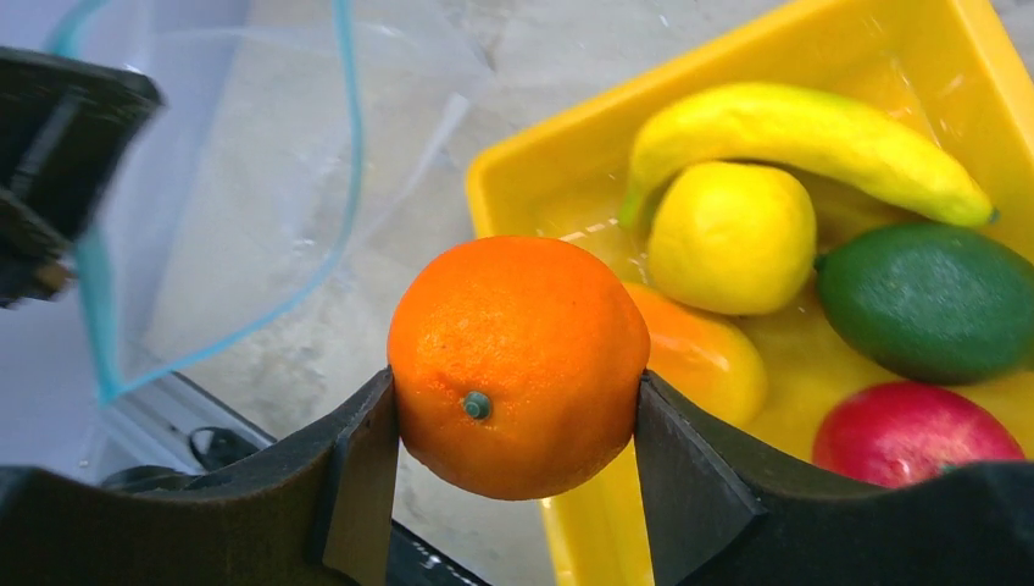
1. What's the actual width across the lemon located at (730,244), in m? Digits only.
0.072
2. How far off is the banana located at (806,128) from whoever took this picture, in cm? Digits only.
22.6
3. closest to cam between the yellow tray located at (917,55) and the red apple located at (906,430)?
red apple
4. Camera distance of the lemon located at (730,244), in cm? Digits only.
23.3
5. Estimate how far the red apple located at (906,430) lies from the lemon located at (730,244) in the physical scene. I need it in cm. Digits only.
9.8
